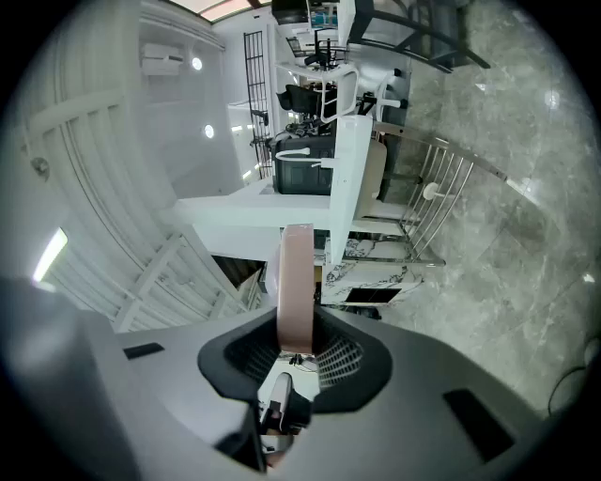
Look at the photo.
(1) Please compute the straight-line distance between the spot at pixel 297,277 and the spot at pixel 170,211. Use centimeters. Format: JSON
Solution: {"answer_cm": 213.1}
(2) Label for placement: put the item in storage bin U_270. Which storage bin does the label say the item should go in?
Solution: U_270
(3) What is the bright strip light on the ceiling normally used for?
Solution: Lighting the room
(4) Would the spot at pixel 358,214 be more than 50 centimeters from the camera in this shot? Format: JSON
Solution: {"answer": true}
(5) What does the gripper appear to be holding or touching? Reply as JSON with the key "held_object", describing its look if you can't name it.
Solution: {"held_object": "long, flat pinkish-beige object"}
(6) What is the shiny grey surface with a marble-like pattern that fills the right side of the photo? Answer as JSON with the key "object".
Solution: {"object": "floor"}
(7) Is the spot seen at 298,277 less than 12 centimeters from the camera? Format: JSON
Solution: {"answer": true}
(8) The spot at pixel 297,277 is how far from the camera? Use centimeters. Format: JSON
Solution: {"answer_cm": 9.4}
